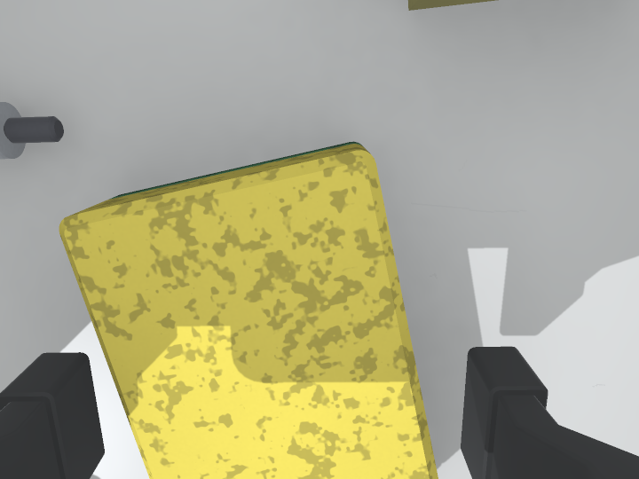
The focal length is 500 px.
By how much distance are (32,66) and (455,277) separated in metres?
0.109

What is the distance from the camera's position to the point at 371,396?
0.101 metres

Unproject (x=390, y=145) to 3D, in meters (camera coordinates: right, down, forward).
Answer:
(0.016, -0.022, 0.115)

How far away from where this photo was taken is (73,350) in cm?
12.9

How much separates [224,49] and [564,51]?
0.074m

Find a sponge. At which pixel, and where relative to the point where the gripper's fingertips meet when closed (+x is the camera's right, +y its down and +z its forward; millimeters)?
[257,322], offset (-4, -18, -9)

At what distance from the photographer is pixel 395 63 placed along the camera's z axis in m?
0.111

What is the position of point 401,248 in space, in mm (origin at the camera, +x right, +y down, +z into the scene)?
(20, 2, 121)

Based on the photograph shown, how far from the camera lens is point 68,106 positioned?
11.4cm

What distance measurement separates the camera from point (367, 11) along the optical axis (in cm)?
10.8

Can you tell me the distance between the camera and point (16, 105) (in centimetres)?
11.4

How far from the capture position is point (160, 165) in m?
0.117

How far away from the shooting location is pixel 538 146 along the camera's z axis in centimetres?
11.5
